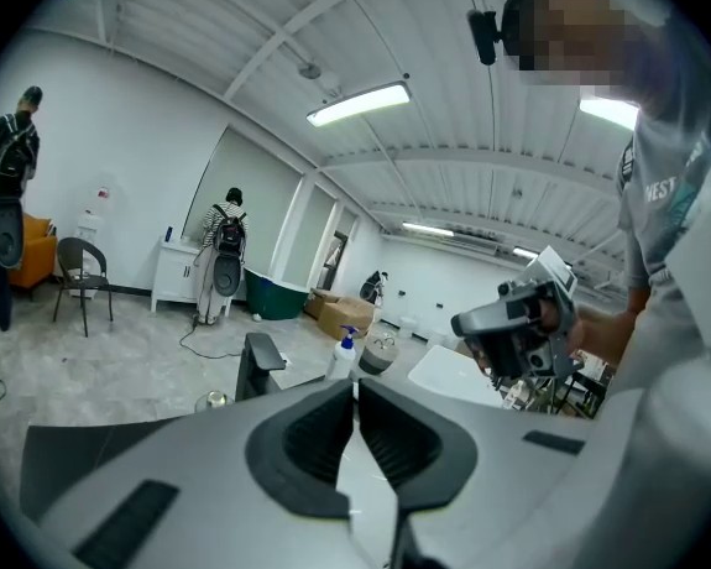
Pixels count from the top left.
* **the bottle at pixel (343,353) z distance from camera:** 0.4 meters
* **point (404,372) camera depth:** 2.4 meters
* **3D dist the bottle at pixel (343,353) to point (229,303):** 2.3 meters
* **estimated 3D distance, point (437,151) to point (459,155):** 0.3 meters
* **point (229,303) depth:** 2.1 meters
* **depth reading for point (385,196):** 3.6 meters
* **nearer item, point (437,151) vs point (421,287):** point (437,151)
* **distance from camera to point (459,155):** 1.7 meters
